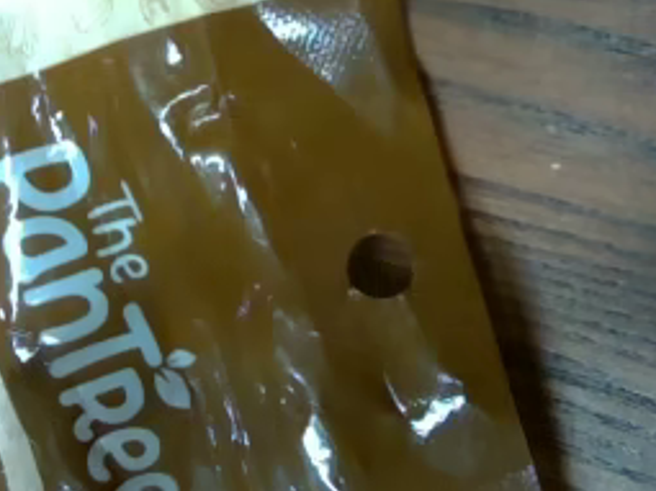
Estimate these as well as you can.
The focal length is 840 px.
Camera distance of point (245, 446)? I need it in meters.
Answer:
About 0.108m from the camera.
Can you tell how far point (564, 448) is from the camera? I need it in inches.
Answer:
Maybe 4.3in.
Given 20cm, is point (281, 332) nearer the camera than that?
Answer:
yes
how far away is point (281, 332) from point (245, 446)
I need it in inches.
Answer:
~0.6in
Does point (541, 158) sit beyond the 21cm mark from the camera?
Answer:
no
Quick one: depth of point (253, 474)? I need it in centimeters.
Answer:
Estimated at 10.9cm.
